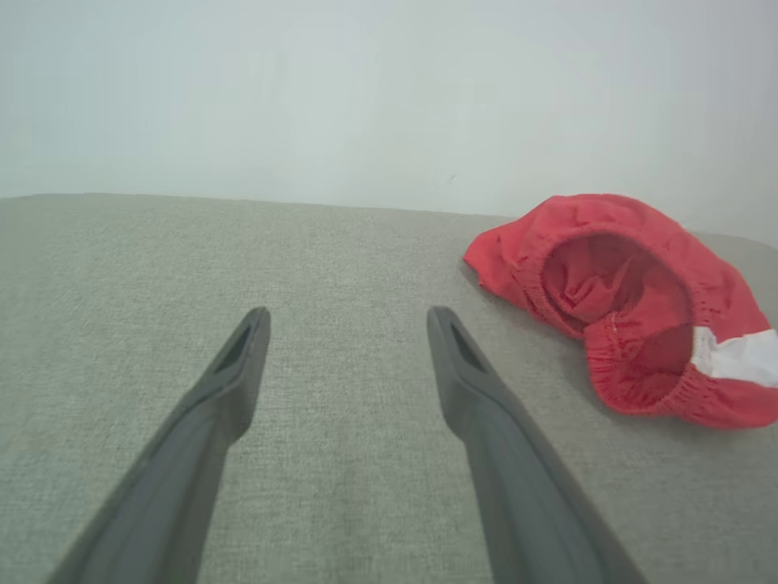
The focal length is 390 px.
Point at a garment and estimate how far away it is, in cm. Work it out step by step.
Location: (634, 308)
Edges: (536, 208), (763, 426)
Span in pixels = sqrt((763 - 536)^2 + (426 - 208)^2) = 315 px
Physical span: about 17.9 cm
Depth = focal length * physical span / span in pixels = 390 * 17.9 / 315 = 22.2 cm
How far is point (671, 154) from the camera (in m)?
0.634
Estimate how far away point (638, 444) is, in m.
0.211
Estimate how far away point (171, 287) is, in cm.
27.5
